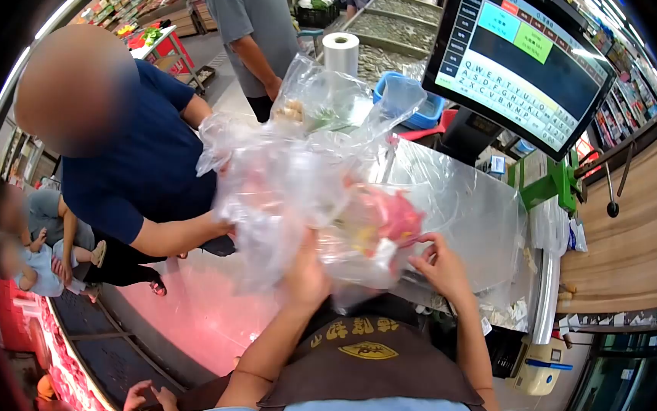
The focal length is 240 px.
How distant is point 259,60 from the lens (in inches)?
29.11

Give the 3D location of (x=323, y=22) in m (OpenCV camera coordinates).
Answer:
(-0.074, -2.047, 2.027)

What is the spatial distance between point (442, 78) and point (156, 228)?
63.2 centimetres

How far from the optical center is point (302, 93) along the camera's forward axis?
507 millimetres

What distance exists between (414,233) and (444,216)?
0.14m

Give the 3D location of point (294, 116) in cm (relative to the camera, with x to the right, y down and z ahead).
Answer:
(-9.7, -25.3, 62.7)

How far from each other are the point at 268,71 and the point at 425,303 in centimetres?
98.2

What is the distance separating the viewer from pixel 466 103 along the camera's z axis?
35.2 cm

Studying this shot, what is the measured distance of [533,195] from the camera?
491 mm

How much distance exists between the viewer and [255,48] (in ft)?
2.28

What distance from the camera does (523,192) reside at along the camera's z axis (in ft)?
1.67

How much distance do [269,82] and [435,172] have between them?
746 millimetres

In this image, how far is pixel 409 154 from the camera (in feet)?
1.67

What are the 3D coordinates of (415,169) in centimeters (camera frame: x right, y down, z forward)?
(19.3, -8.2, 49.6)

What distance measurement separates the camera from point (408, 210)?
378 mm

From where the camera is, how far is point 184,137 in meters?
0.46
